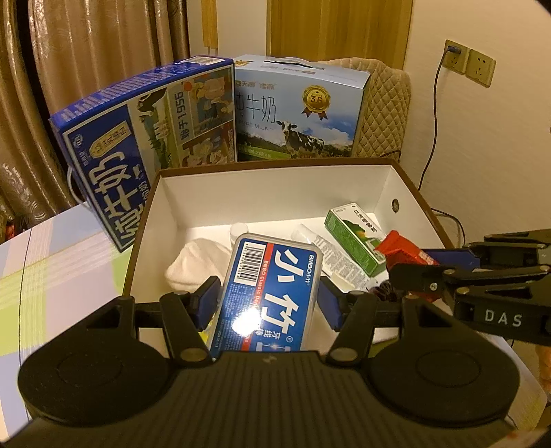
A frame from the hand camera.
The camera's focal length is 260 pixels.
Operator: What is the Euclidean distance between the point at (315,237) and the point at (457,254) in metres?
Robot: 0.222 m.
Operator: Give me the range from the camera to the point at (405,136). Give it in metres.
Robot: 0.782 m.
Operator: Determine whether the point at (133,59) or the point at (457,254) is closer to the camera.
Robot: The point at (457,254).
Operator: which is nearer, the point at (448,192) or the point at (392,185)
Robot: The point at (392,185).
Operator: How much distance lies between the point at (392,185) and the point at (133,59), point to point in metres?
Robot: 1.245 m.
Operator: Estimate the true distance between the point at (267,80) and the point at (448,192). Give it in metres.
Robot: 0.686 m.
